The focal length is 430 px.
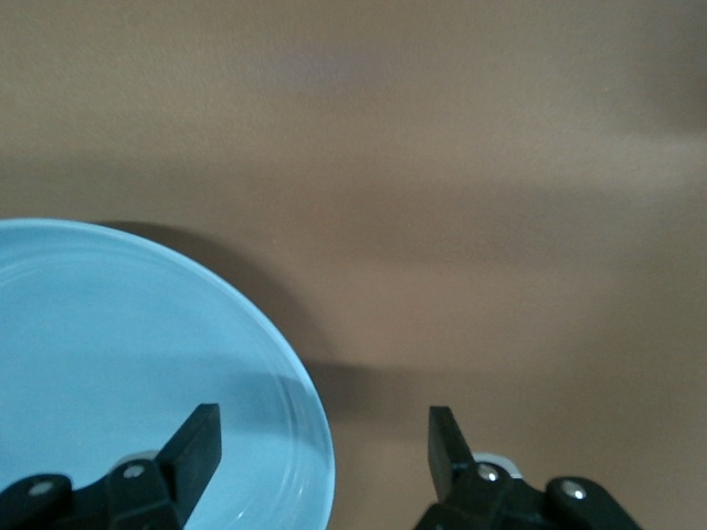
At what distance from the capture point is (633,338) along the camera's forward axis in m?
0.182

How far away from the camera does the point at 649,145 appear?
16.3 cm

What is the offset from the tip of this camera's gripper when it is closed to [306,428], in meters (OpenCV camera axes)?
(-0.010, 0.008, 0.015)

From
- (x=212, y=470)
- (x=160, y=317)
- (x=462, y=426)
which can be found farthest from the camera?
(x=462, y=426)

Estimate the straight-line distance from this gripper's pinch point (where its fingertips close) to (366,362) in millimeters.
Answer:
31

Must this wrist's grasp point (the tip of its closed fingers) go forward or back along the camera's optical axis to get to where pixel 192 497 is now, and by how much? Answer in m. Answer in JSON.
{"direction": "back", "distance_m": 0.037}

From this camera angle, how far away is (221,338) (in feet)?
0.557

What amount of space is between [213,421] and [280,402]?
0.038 meters

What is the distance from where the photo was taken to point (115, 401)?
0.180 meters

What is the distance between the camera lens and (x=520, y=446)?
0.194m

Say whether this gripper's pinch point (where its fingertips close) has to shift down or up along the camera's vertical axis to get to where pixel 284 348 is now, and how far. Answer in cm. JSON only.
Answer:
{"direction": "up", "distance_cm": 3.0}

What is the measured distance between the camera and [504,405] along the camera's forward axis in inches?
7.43

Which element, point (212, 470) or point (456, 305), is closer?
point (212, 470)

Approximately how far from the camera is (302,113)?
6.26 inches

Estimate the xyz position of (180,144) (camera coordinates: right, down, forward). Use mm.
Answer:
(-67, -46, 161)

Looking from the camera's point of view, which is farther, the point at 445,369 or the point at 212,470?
the point at 445,369

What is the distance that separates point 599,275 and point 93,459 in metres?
0.231

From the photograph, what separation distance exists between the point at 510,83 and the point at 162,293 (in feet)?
0.505

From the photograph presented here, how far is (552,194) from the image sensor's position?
0.167 meters

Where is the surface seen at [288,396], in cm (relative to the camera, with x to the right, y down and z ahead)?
(-2.8, 5.4, 17.8)

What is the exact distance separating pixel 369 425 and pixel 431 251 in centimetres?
8.3

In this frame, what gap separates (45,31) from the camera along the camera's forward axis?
0.498ft

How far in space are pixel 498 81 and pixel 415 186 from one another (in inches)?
1.91

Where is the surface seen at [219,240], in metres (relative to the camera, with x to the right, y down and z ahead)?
(-0.054, -0.011, 0.170)

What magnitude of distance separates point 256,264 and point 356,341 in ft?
0.171

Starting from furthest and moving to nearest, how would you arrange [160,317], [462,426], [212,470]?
[462,426], [160,317], [212,470]
